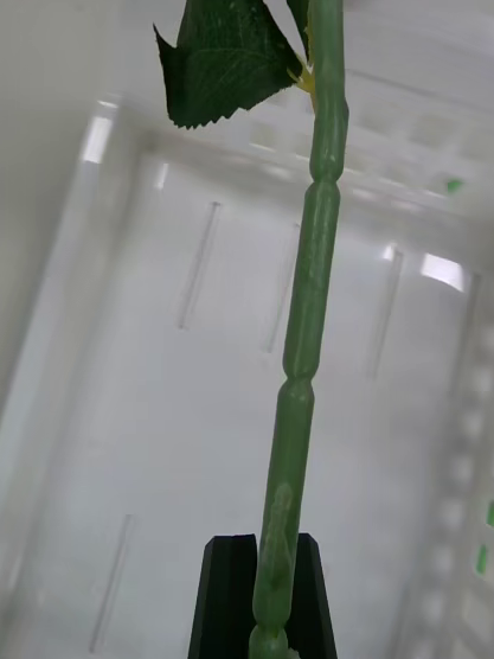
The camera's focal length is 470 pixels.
Give me the depth of the spot at pixel [72, 401]. I need it in centimeters.
Answer: About 25.9 cm from the camera.
Depth reading at the spot at pixel [241, 487]? I need it in centimeters.
Answer: About 25.6 cm.
How far does the spot at pixel [405, 300] lie from the point of view of this shot? I need it in centimeters.
Answer: Approximately 26.6 cm.
I want to know how far the spot at pixel [446, 219] is from the camera. I need it in centimeters.
Answer: The camera is 26.8 cm from the spot at pixel [446, 219].
The spot at pixel [274, 179] — depth? I need it in centimeters.
Answer: 26.7 cm, roughly.
What distance is the spot at pixel [84, 569] from the camera at? I need it in centimeters.
Answer: 25.4 cm or so.
Give me the direct distance from the spot at pixel [72, 401] to the spot at pixel [17, 331]. I need it in centimeters.
Answer: roughly 5.1 cm
